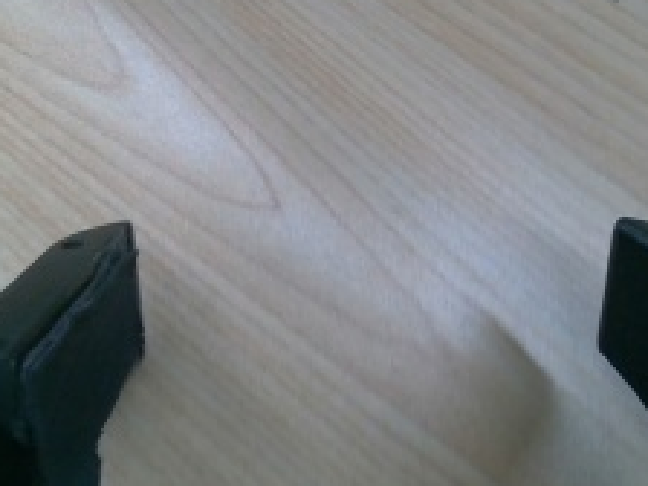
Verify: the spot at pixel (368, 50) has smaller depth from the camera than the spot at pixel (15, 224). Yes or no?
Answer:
No.
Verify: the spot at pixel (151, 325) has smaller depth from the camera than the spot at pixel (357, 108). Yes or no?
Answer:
Yes.
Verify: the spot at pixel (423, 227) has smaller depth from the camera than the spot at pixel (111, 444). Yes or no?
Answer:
No.
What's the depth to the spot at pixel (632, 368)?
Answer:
90 mm.
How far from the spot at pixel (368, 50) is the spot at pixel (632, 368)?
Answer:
83 mm.
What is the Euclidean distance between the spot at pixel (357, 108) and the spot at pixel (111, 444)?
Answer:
78 mm.
